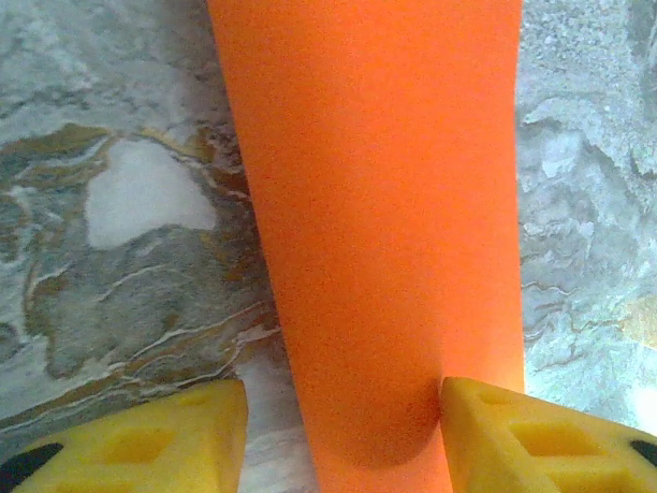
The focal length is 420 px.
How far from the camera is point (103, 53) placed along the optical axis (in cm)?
6.4

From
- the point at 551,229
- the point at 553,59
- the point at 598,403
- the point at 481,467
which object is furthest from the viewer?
the point at 598,403

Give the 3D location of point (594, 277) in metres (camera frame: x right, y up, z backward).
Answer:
(0.117, -0.014, -0.183)

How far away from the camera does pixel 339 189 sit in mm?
80

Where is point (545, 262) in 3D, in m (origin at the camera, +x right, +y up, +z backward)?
(0.081, -0.006, -0.155)

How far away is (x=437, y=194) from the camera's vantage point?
0.311 feet

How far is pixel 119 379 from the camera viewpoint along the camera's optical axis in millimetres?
79

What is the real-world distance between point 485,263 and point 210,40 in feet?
0.285

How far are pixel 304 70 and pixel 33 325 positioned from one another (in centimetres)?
6.1

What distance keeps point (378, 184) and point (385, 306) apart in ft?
0.087

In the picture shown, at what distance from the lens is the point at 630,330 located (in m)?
0.226

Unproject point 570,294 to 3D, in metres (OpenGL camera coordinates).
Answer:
(0.102, -0.020, -0.174)

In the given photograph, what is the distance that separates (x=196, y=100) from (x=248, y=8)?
0.018 m

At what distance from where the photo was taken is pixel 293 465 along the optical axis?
0.110m

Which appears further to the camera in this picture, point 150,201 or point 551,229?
point 551,229

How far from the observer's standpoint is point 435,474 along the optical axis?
0.108m

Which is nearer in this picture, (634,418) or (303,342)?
(303,342)

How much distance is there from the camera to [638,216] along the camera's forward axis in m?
0.193

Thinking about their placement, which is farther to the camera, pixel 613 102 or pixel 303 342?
pixel 613 102

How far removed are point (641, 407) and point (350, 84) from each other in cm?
31.9

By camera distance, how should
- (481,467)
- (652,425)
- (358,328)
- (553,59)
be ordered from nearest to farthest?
(481,467), (358,328), (553,59), (652,425)

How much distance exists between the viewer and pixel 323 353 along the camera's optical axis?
9.1cm
